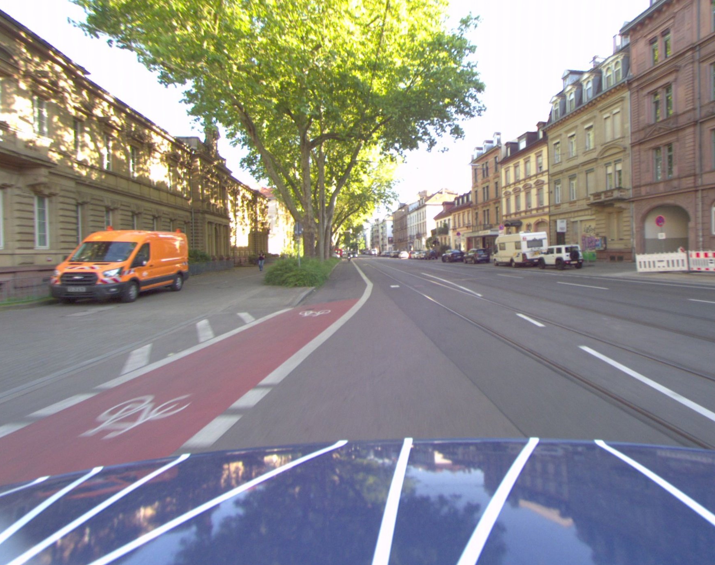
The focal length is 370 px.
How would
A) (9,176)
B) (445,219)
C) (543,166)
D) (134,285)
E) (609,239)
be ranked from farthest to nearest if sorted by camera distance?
(445,219), (543,166), (609,239), (9,176), (134,285)

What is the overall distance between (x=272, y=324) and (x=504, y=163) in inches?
1666

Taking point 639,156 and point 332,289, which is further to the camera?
point 639,156

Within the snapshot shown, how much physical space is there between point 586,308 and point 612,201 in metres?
20.0

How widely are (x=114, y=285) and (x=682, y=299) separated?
17.1m

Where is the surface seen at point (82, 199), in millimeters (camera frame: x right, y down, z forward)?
(-13194, -4193, 20034)

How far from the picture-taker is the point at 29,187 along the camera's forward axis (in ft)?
52.8

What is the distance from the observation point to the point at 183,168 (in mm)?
31562

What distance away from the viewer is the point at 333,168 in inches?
1359

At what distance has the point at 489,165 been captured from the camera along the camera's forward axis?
4779 cm

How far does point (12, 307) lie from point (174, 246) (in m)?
4.90

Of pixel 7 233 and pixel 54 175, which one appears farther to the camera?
pixel 54 175

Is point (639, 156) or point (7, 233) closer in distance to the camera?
point (7, 233)

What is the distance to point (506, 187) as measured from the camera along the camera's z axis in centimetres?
4294

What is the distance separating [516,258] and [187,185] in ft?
91.2

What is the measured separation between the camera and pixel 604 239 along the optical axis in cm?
2603

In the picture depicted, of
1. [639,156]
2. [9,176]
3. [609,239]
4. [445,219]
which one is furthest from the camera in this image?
[445,219]

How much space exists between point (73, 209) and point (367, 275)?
15.1 metres

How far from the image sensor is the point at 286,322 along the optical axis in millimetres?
9581

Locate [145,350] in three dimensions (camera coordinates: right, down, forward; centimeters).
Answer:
(-383, 122, 765)

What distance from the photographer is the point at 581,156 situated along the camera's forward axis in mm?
28363

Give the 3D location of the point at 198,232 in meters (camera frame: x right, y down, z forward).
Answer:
(-13.06, -4.32, 33.45)

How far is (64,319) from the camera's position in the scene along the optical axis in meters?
11.3
